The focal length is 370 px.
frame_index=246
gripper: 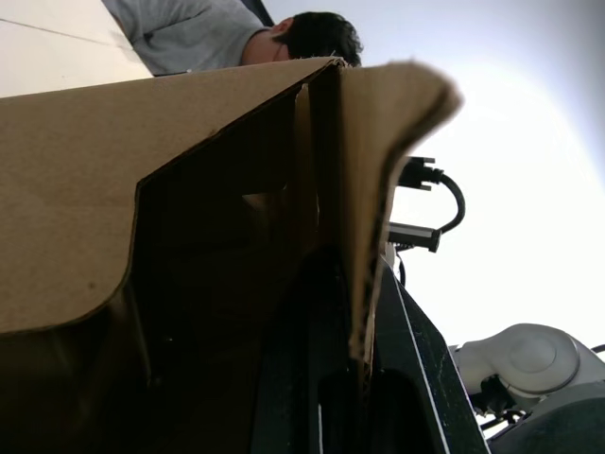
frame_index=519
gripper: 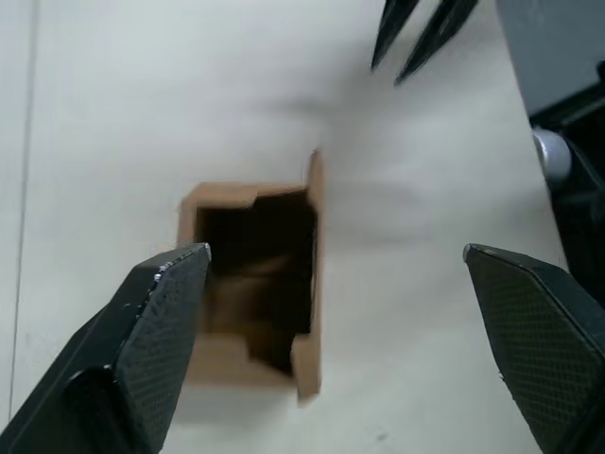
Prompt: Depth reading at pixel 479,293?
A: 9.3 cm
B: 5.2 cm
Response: A

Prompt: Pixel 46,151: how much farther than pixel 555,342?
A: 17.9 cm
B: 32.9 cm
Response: A

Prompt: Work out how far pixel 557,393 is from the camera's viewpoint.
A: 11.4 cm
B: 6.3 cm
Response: B

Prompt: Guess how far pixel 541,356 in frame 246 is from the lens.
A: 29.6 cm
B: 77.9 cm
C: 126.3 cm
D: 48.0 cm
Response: A

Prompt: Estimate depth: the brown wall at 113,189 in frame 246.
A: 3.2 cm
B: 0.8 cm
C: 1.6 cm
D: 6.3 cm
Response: D

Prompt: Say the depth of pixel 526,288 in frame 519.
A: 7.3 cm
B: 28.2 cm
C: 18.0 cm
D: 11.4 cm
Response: A

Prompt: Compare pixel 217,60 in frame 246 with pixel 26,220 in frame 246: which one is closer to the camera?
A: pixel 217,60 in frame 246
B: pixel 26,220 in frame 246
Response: B

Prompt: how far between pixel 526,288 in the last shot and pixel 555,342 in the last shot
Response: 1.2 cm.

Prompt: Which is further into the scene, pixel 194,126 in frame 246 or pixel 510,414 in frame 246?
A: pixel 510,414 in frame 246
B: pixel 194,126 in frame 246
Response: A

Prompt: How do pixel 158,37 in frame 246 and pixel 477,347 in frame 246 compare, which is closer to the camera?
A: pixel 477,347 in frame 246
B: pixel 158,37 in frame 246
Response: A

